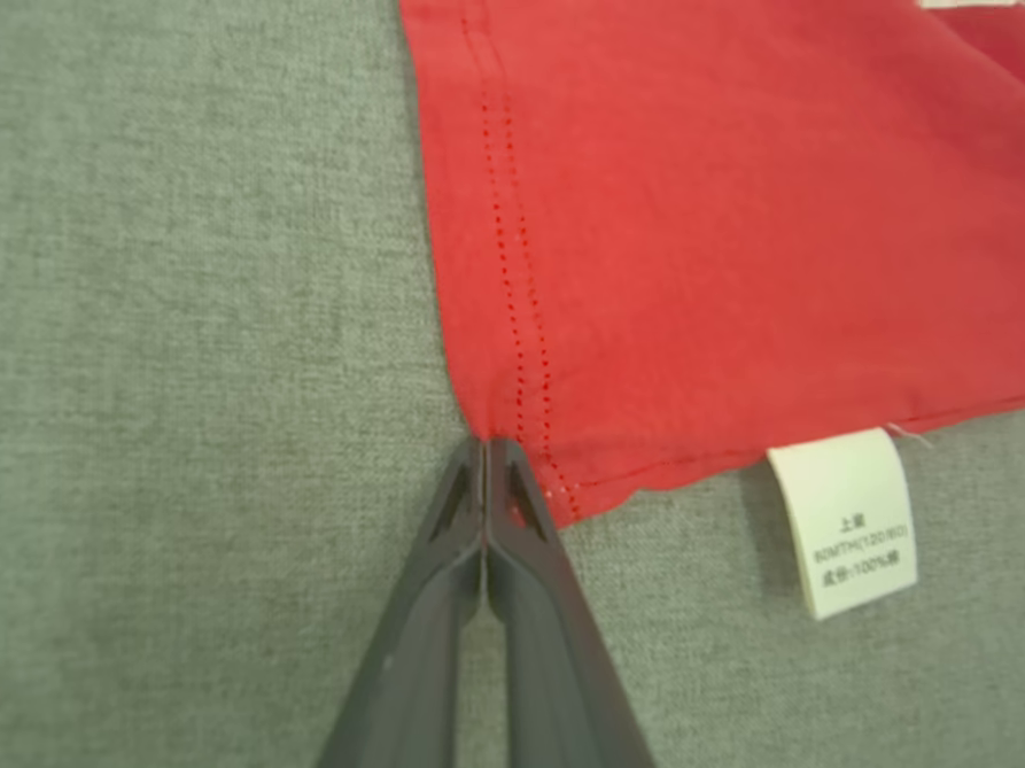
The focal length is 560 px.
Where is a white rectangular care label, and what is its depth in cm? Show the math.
Pixel: (844, 522)
Opposite edges: (829, 439), (871, 600)
Apparent size = √((871 − 829)² + (600 − 439)²) = 166 px
Physical size ≈ 3.1 cm
Depth = focal length × physical size ÷ apparent size = 560 × 3.1 ÷ 166 = 10.5 cm
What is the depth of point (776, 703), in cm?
10.6
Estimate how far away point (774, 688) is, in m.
0.106
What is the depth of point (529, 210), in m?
0.106
